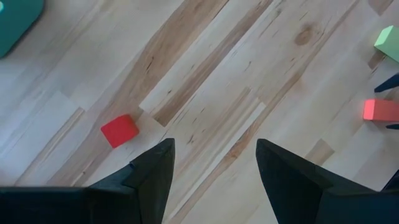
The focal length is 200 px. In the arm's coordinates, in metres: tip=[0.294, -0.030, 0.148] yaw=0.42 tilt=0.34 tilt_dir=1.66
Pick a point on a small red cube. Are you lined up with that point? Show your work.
Small red cube: pixel (119, 130)
Spot straight below the gripper: (195, 124)
Gap right in the picture: about -0.089 m
Gap up in the picture: about -0.003 m
Picture right, in the arm's axes = (cos(yaw), sin(yaw)) = (cos(0.42), sin(0.42)) = (0.913, 0.408)
Picture up, in the arm's axes = (-sin(yaw), cos(yaw)) = (-0.408, 0.913)
Move = gap right * picture right + gap up * picture up = -0.089 * (0.913, 0.408) + (-0.003) * (-0.408, 0.913) = (-0.080, -0.039) m
Goal = tip + move = (0.294, -0.030) + (-0.080, -0.039) = (0.214, -0.069) m
Length of the move = sqrt((-0.080)^2 + (-0.039)^2) = 0.089 m
Lined up (within 0.02 m)? 0.089 >= 0.02, so no
